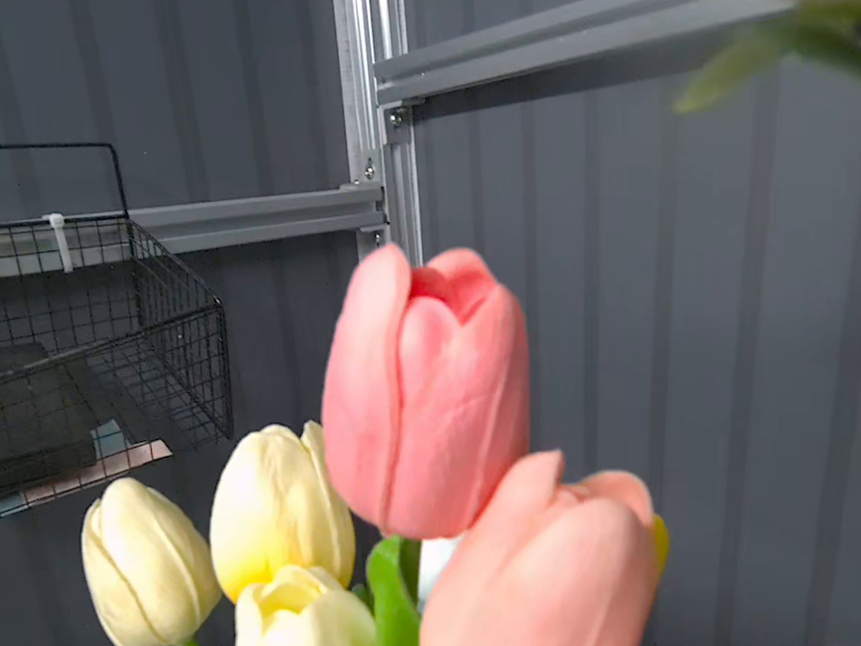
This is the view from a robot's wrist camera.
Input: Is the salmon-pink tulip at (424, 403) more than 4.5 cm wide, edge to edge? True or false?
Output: False.
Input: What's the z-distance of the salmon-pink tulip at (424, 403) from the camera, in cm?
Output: 8.5
